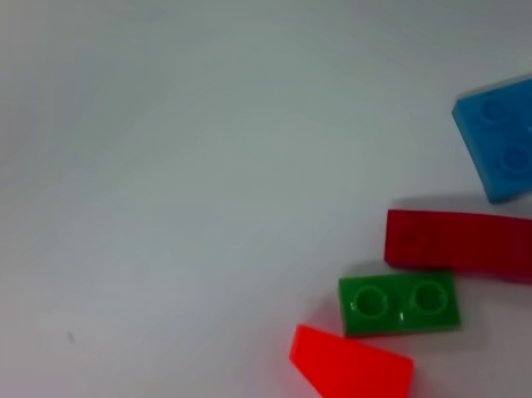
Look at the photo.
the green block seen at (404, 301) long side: 3 cm.
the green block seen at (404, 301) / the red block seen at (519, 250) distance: 3 cm.
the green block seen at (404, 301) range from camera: 20 cm.
